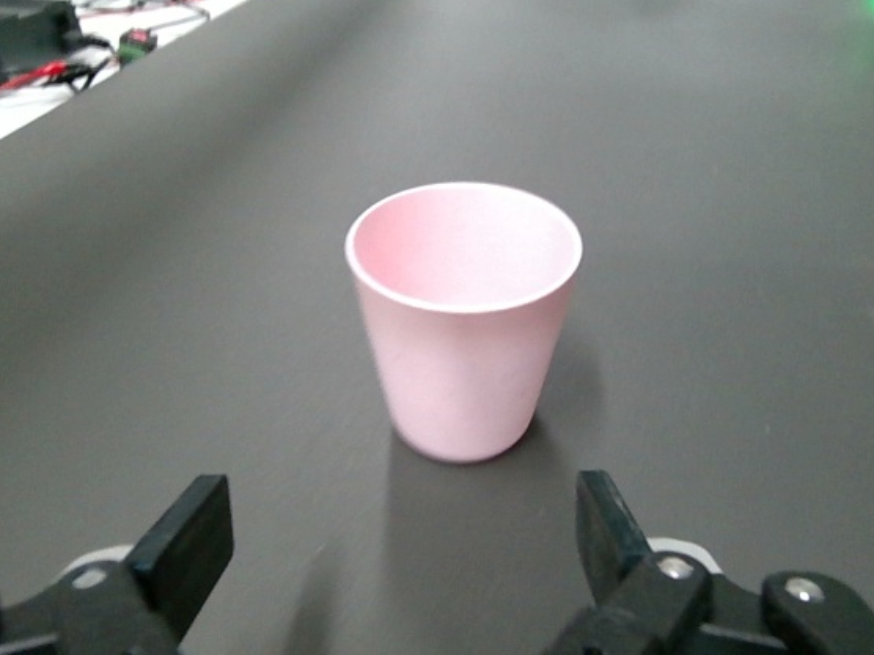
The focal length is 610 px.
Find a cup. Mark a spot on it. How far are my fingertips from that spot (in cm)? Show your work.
Where the fingertips would meet: pixel (407, 514), depth ≈ 16.4 cm
Cup: pixel (462, 266), depth ≈ 23.8 cm
Forward = object depth − fingertip depth = 23.8 − 16.4 = 7.4 cm
Right of the fingertips ≈ 1.7 cm
Down from the fingertips ≈ -6.9 cm
Straight-line distance = √(forward² + right² + down²) = √(7.4² + 1.7² + (-6.9)²) = 10.3 cm
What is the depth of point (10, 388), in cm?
25.6
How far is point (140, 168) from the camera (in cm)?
42.6
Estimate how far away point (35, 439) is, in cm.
23.4
